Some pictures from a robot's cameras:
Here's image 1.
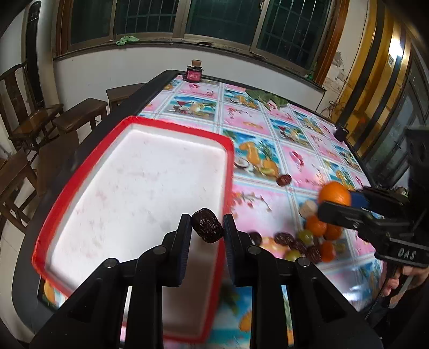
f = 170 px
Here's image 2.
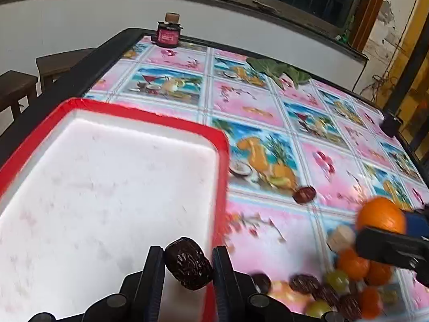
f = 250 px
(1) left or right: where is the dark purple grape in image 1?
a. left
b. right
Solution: b. right
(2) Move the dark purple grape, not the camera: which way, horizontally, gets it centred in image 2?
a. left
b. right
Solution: a. left
